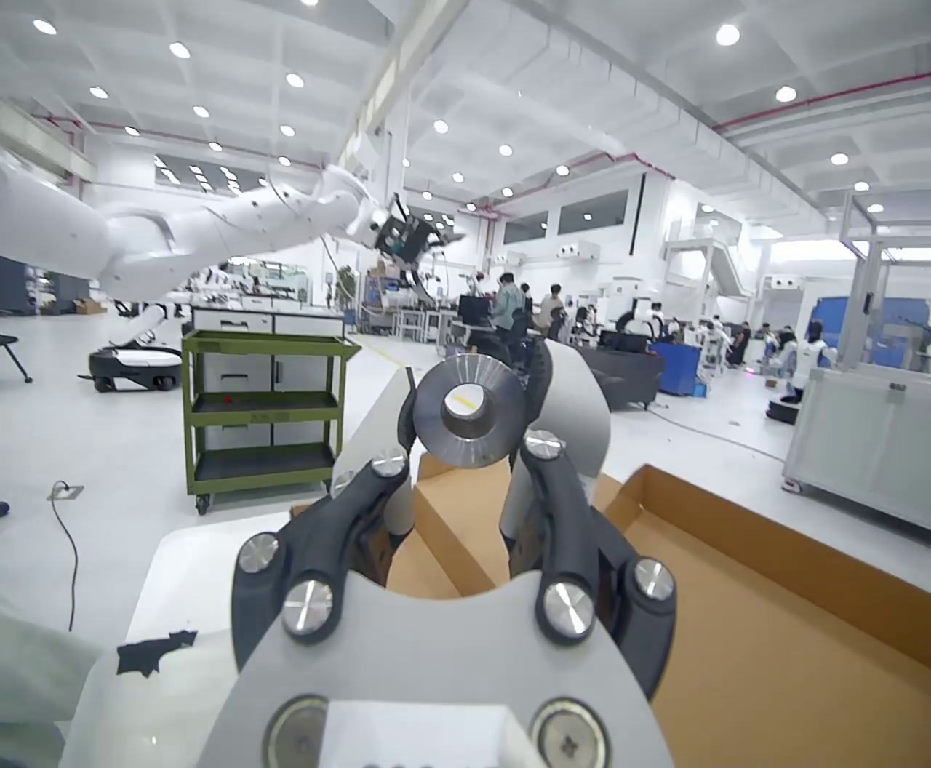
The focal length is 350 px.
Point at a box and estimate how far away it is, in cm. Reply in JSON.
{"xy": [728, 581], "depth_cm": 31.8}
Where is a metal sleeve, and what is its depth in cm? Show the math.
Position in the image: (502, 408)
Endpoints: (456, 356), (483, 467)
Span in the image = √((483 - 456)² + (467 - 356)²) = 114 px
True span ≈ 3.8 cm
Depth = focal length × true span / span in the image = 350 × 3.8 / 114 = 11.7 cm
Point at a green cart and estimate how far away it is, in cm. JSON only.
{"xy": [261, 414], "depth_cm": 147.3}
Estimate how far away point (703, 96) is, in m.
4.080
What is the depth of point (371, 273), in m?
6.102
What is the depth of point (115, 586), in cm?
101.6
